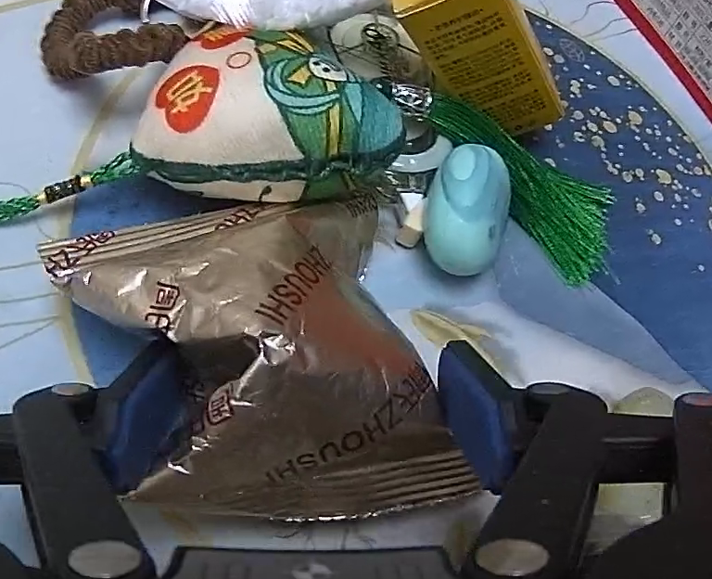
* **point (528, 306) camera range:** 21.5 centimeters
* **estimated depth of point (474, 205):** 19.4 centimeters
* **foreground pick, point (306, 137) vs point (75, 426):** point (75, 426)
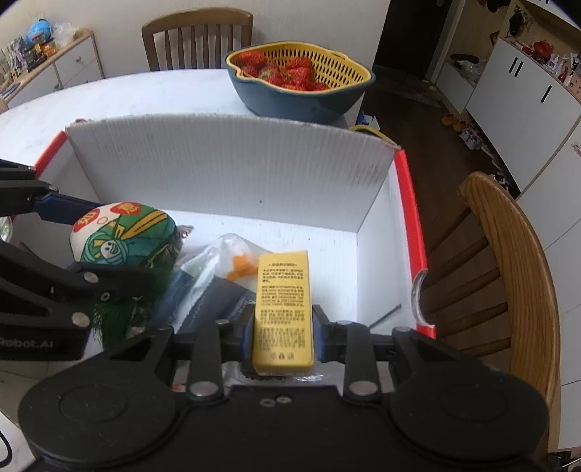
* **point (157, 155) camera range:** 19.5 centimeters
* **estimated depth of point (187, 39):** 81.9 centimeters
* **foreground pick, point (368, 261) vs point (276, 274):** point (276, 274)
